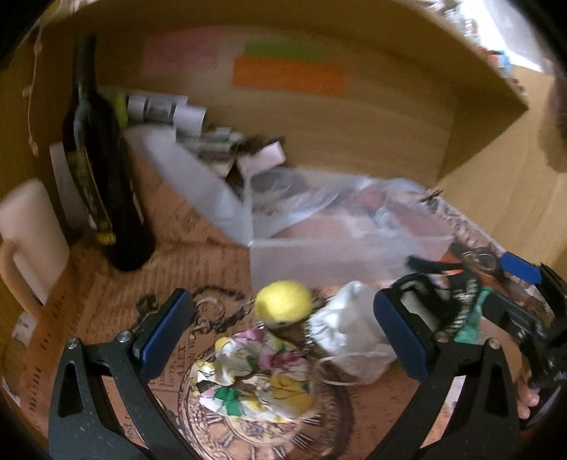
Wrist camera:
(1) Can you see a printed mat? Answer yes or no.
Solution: Yes
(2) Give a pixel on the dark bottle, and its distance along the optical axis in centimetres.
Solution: (102, 176), 16.1 centimetres
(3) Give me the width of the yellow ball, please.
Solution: 4.8 centimetres
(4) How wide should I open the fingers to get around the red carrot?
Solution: I'd need a view that shows the red carrot, and this one doesn't.
